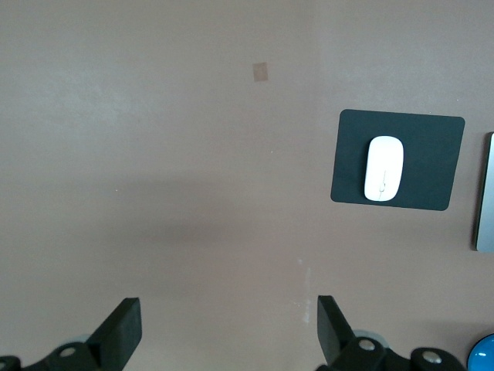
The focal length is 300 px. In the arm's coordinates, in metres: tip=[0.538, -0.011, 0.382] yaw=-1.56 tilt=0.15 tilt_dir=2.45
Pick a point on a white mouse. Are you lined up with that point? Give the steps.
White mouse: pixel (384, 158)
Where the gripper would land: (264, 179)
Error right in the image ≈ 0.201 m
Error up in the image ≈ 0.038 m
Image right, in the arm's axes = (cos(yaw), sin(yaw)) = (cos(-1.56), sin(-1.56)) = (0.011, -1.000)
Image up, in the arm's axes = (-sin(yaw), cos(yaw)) = (1.000, 0.011)
Move = error right * image right + error up * image up = 0.201 * (0.011, -1.000) + 0.038 * (1.000, 0.011) = (0.040, -0.201) m
Target = tip + move = (0.538, -0.011) + (0.040, -0.201) = (0.578, -0.212) m
Distance to move = sqrt(0.040^2 + (-0.201)^2) = 0.205 m
Lined up (within 0.02 m)? 0.205 >= 0.02, so no
